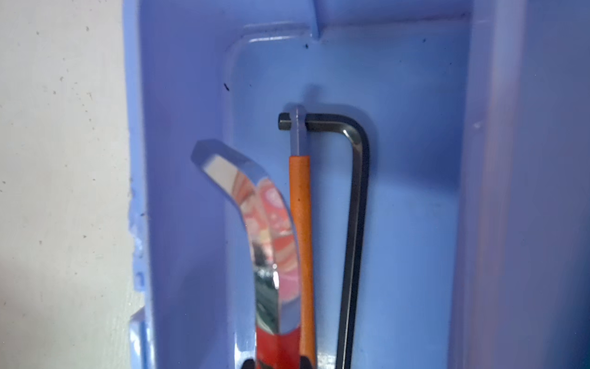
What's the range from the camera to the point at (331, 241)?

16.5 centimeters

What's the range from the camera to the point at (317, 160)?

16.2 centimeters

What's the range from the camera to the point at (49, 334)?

20.2 centimeters

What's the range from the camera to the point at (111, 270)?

18.9 centimeters

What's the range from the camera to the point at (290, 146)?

15.9 centimeters

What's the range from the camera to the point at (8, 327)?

20.7 centimeters

